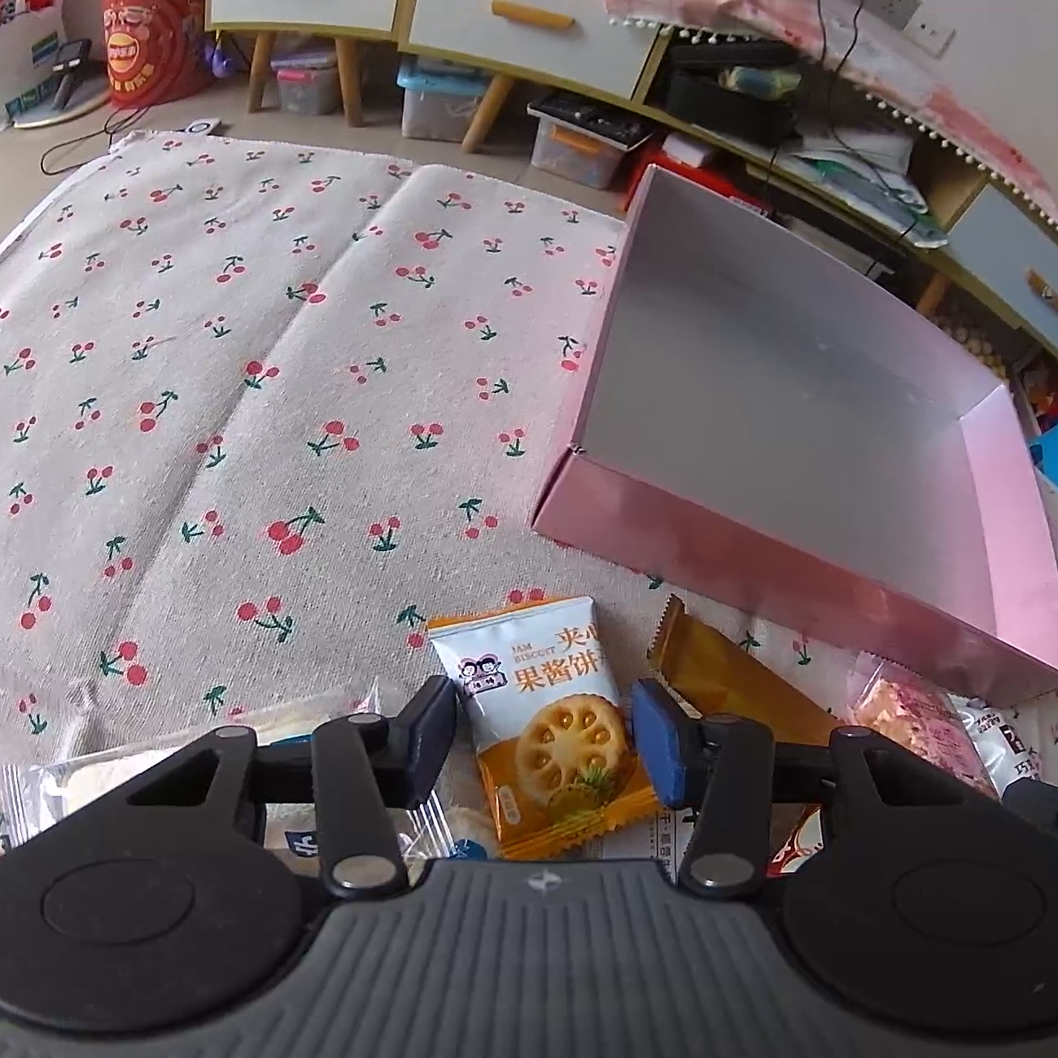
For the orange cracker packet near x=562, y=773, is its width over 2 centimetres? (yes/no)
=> Yes.
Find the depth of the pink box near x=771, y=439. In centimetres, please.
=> Depth: 24.5 centimetres.
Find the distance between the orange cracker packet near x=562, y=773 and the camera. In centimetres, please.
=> It's about 14.0 centimetres away.
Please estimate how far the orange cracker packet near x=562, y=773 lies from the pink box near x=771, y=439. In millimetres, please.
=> About 175 millimetres.
